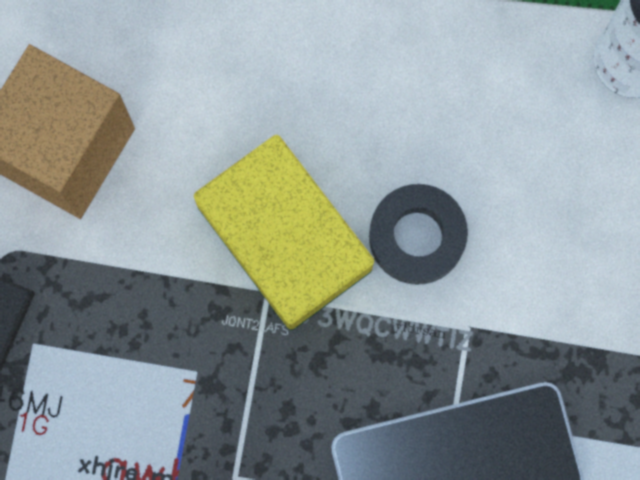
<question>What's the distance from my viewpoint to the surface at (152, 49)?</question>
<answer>108.8 cm</answer>
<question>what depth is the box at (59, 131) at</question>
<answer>98.6 cm</answer>
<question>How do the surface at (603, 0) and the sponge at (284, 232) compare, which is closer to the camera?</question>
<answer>The sponge at (284, 232)</answer>
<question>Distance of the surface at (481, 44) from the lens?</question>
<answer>108.9 cm</answer>
